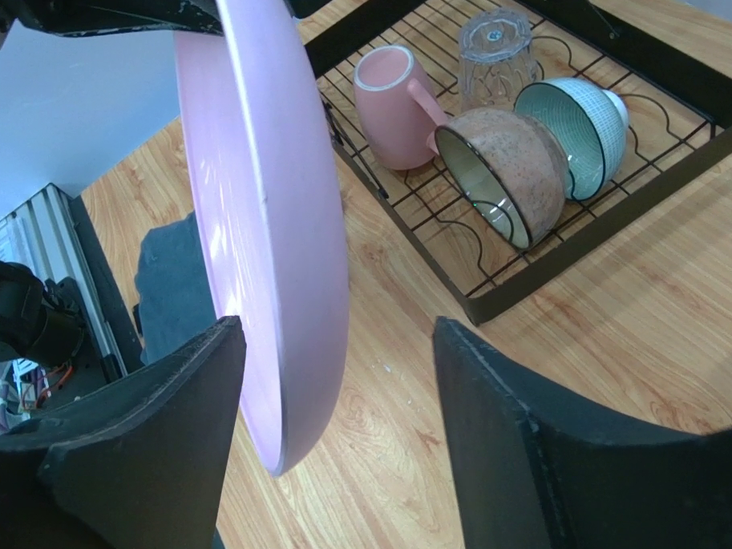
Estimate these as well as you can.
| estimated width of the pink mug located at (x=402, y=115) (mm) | 76 |
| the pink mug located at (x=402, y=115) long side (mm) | 122 |
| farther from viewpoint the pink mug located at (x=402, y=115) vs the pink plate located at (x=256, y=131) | pink mug |
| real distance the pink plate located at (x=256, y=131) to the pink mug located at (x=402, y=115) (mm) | 398 |
